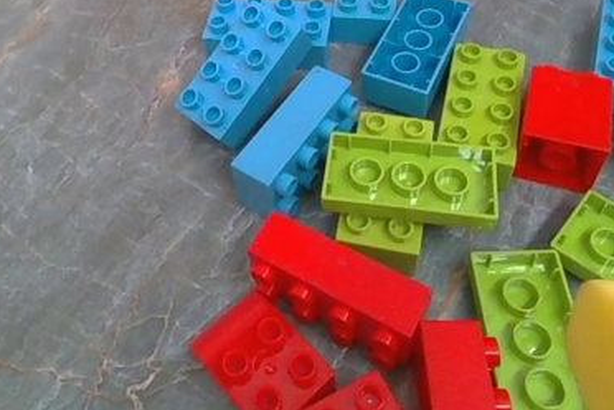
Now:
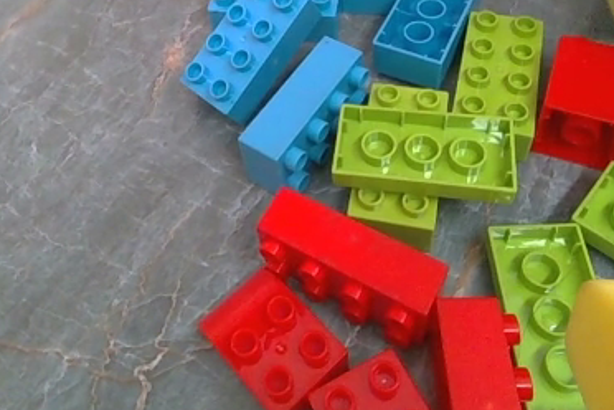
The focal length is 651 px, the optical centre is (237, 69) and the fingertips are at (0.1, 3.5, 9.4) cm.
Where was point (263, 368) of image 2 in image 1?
[252, 388]
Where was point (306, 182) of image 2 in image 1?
[296, 207]
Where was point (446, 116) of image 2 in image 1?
[431, 145]
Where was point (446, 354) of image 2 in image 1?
[430, 375]
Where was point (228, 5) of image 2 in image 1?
[222, 34]
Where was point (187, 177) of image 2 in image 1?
[180, 201]
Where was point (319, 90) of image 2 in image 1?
[309, 117]
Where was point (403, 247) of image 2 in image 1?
[389, 271]
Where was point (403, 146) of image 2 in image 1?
[390, 173]
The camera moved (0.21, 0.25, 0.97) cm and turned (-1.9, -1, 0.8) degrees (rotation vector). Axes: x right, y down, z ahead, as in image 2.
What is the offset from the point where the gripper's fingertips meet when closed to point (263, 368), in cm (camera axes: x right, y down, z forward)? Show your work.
Same point in image 1: (252, 388)
Lens distortion: small
Without the rotation = (252, 388) rotated by (1.9, 1, -0.8) degrees = (267, 362)
Parallax in y = 362 - 368 = -6 px, too small to triangulate
Estimated depth ≈ 21.1 cm
Right of the camera = (x - centre x) * depth / focal length = (263 - 237) * 21.1 / 651 = 0.8 cm
Down from the camera = (y - centre y) * depth / focal length = (368 - 69) * 21.1 / 651 = 9.7 cm
Offset = (right, down, depth) - fingertips = (0.8, 9.7, 21.1) - (0.1, 3.5, 9.4) = (0.7, 6.2, 11.7) cm
Between the fingers? no
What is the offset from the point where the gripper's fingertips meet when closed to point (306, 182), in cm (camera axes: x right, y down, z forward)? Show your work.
Same point in image 1: (296, 207)
Lens distortion: small
Without the rotation = (296, 207) rotated by (1.9, 1, -0.8) degrees = (309, 184)
Parallax in x = 309 - 306 = 3 px, too small to triangulate
Estimated depth ≈ 26.6 cm
Right of the camera = (x - centre x) * depth / focal length = (306 - 237) * 26.6 / 651 = 2.8 cm
Down from the camera = (y - centre y) * depth / focal length = (182 - 69) * 26.6 / 651 = 4.6 cm
Offset = (right, down, depth) - fingertips = (2.8, 4.6, 26.6) - (0.1, 3.5, 9.4) = (2.7, 1.1, 17.2) cm
Between the fingers? no
